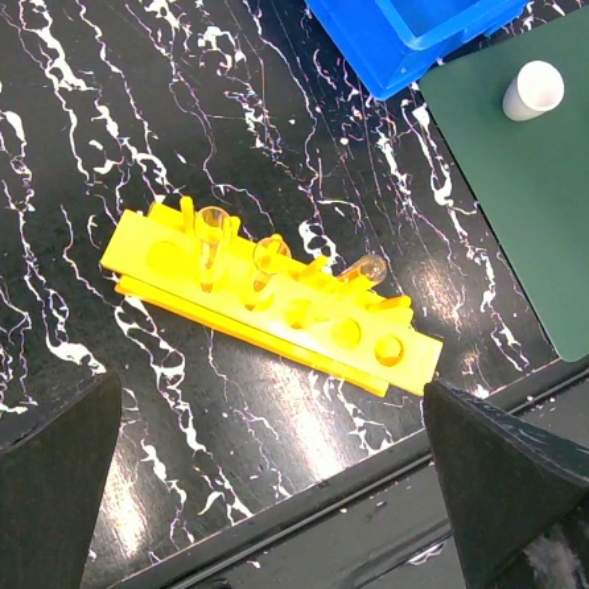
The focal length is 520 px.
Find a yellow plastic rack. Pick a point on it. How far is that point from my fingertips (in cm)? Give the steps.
Where the fingertips would meet: pixel (275, 388), depth ≈ 14.9 cm
Yellow plastic rack: pixel (328, 324), depth ≈ 34.0 cm
Ahead = object depth - fingertip depth = 34.0 - 14.9 = 19.1 cm
Right of the fingertips ≈ 3.2 cm
Down from the fingertips ≈ -1.8 cm
Total distance = √(ahead² + right² + down²) = √(19.1² + 3.2² + (-1.8)²) = 19.4 cm
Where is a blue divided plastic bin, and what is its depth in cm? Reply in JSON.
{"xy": [390, 40], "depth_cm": 39.3}
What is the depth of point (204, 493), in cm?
40.1
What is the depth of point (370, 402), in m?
0.431
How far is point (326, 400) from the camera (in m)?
0.426
